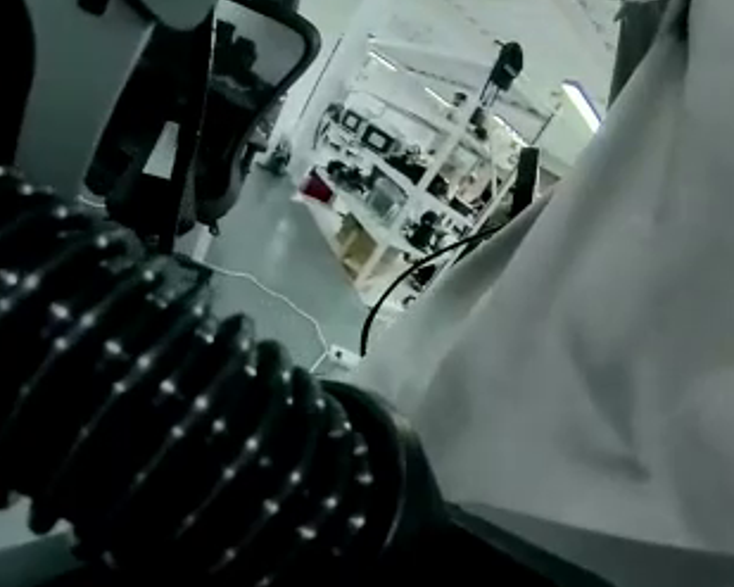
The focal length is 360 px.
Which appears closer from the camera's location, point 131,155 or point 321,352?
point 131,155

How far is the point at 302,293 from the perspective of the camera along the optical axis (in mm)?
1996

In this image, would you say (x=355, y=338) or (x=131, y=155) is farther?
(x=355, y=338)

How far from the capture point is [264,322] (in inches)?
62.96

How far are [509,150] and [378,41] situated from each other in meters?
1.705

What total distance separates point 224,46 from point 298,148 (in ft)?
9.878

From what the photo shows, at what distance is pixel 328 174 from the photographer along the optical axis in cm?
310.3

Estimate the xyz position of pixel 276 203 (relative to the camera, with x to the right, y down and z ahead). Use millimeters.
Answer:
(-748, -774, 2952)

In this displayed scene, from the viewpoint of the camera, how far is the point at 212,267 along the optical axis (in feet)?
5.632

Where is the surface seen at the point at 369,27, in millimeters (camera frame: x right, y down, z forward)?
(82, -2568, 3113)

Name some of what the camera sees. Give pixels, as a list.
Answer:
- ribbed hose (108, 371)

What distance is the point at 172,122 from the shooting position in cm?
84.0

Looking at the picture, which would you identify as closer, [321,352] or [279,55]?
[279,55]

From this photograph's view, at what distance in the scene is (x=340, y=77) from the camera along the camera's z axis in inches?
130.94

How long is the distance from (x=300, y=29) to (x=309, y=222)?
88.07 inches

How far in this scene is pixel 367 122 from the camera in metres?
2.705

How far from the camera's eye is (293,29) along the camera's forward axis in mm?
800

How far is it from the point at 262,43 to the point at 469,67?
184.2 cm
